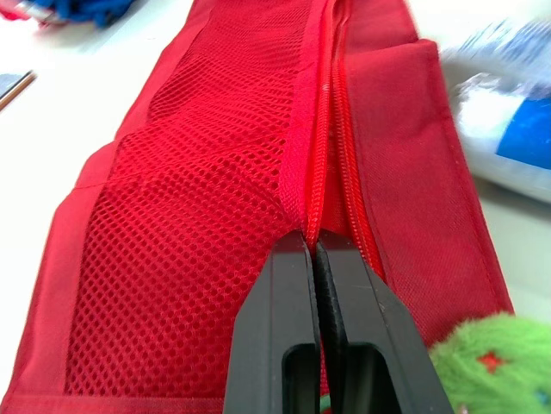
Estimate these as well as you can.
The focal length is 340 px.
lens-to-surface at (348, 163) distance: 4.7 inches.
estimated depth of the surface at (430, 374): 2.1 inches.
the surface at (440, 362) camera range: 3.4 inches.
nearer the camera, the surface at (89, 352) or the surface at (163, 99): The surface at (89, 352).
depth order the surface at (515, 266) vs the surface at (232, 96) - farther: The surface at (232, 96).
